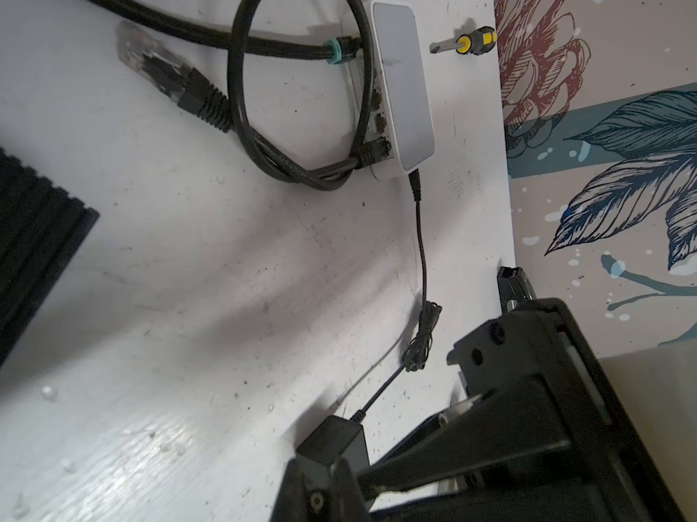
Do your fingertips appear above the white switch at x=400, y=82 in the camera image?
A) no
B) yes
A
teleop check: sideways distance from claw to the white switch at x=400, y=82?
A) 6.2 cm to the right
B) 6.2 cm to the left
A
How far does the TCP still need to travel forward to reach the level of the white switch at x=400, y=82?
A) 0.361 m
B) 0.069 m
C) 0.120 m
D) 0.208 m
D
